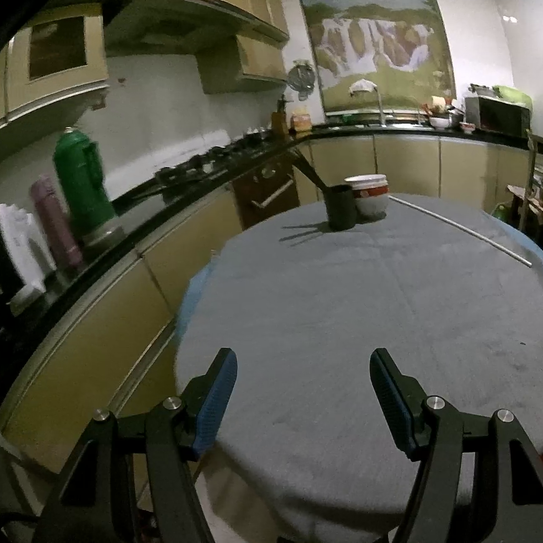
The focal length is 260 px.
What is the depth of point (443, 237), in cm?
53.6
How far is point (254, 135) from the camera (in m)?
1.636
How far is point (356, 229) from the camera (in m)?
0.627
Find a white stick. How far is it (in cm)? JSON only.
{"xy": [514, 255], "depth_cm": 43.3}
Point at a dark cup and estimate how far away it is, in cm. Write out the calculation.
Location: (340, 202)
Edges: (326, 210), (355, 204)
Size in the image = √((355 − 326)² + (210 − 204)²) = 30 px
True size ≈ 7.4 cm
Depth = focal length × true size ÷ size in the image = 260 × 7.4 ÷ 30 = 64.1 cm
